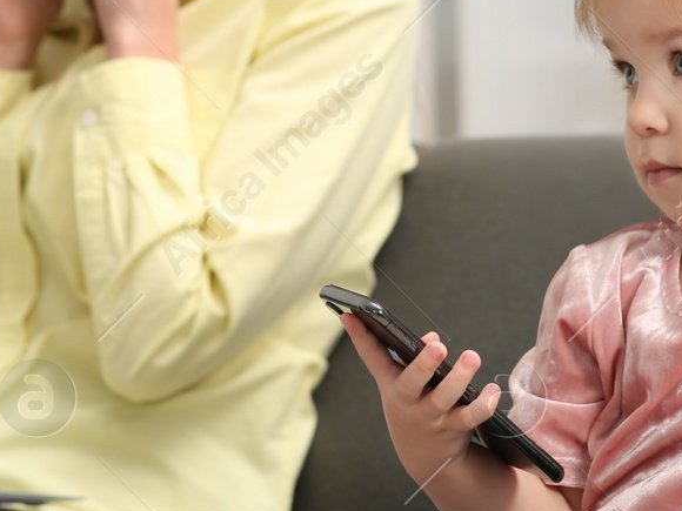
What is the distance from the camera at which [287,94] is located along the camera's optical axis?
256cm

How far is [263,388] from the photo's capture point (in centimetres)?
260

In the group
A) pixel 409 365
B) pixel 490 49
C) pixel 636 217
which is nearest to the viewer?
pixel 409 365

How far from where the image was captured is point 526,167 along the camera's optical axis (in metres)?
2.72

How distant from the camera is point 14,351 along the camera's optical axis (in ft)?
8.85

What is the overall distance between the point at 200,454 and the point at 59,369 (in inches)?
7.3

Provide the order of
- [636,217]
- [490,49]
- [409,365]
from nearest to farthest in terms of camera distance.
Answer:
[409,365]
[636,217]
[490,49]

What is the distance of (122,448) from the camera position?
8.37 ft

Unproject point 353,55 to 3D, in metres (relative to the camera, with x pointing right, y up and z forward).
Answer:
(0.01, 0.16, 2.60)

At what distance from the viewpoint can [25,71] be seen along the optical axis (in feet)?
9.61

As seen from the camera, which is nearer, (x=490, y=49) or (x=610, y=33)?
(x=610, y=33)

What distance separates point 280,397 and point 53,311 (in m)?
0.25

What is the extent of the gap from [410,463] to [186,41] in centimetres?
103

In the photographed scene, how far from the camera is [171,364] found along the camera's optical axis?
95.8 inches

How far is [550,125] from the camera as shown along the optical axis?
3837 millimetres

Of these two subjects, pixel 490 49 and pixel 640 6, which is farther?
pixel 490 49

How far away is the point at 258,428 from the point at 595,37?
2.30 feet

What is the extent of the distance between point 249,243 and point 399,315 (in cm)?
30

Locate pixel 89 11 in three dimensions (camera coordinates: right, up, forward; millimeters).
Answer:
(-231, 225, 3020)

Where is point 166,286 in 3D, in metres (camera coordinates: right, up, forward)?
(-0.13, -0.02, 2.39)

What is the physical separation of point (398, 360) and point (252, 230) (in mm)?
733

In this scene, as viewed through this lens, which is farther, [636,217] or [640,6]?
[636,217]

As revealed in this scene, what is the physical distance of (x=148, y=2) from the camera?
2.67m
